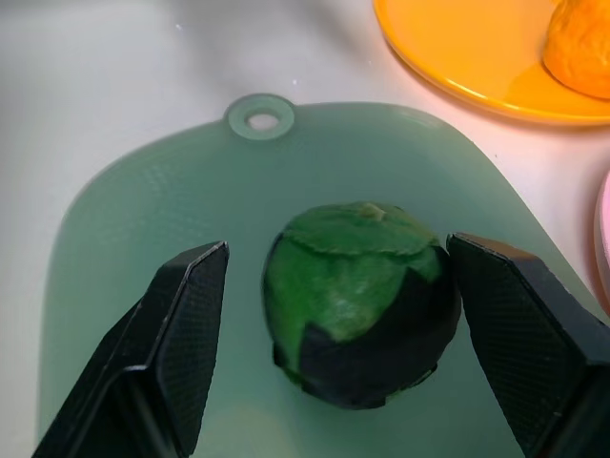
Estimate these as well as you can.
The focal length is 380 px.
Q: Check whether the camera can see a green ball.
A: Yes.
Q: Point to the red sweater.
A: Not in this picture.
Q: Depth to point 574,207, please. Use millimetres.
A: 183 mm.
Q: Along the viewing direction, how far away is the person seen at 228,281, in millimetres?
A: Can't see any person.
